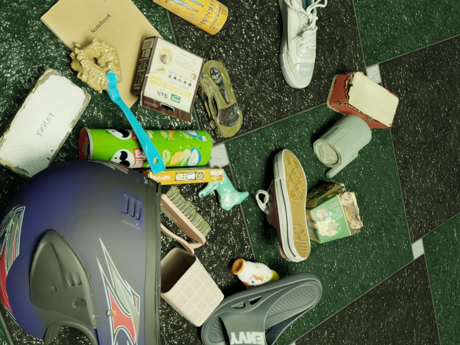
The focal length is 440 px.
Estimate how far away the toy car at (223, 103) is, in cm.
86.4
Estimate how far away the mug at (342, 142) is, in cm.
100.8
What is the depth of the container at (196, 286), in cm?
82.4
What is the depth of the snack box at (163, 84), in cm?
79.3
